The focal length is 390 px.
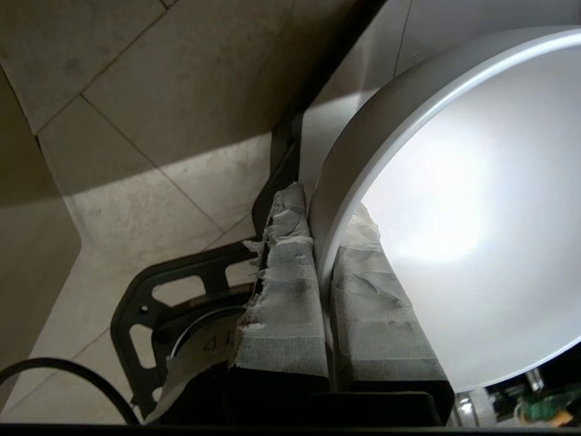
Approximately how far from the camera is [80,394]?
32.41 inches

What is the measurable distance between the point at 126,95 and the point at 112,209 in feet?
0.658

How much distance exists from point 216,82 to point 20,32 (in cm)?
28.1

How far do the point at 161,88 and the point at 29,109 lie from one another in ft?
0.663

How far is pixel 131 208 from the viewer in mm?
689

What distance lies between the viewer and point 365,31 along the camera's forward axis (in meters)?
0.406

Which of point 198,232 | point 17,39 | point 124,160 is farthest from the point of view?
point 198,232

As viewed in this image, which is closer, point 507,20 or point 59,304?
point 507,20

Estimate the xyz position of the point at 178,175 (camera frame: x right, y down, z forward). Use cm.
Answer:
(-19.7, -7.5, 68.2)

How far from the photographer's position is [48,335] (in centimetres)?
76.2

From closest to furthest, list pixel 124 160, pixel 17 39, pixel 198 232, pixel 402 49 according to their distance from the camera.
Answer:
pixel 402 49
pixel 17 39
pixel 124 160
pixel 198 232

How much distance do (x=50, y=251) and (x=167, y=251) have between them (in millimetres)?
229

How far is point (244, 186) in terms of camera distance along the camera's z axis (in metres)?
0.716

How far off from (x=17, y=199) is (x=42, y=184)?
0.249 ft

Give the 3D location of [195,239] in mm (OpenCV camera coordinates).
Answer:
(-183, 41, 741)

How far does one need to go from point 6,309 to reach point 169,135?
1.148ft

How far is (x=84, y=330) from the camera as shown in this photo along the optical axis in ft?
2.527

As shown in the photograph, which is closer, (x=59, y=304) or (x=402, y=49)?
(x=402, y=49)

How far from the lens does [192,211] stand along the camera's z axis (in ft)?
2.350

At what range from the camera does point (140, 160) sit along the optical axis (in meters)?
0.656

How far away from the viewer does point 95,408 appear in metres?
0.845

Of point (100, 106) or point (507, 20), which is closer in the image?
point (507, 20)

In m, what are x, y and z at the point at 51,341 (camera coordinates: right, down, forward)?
(-0.481, 0.250, 0.766)
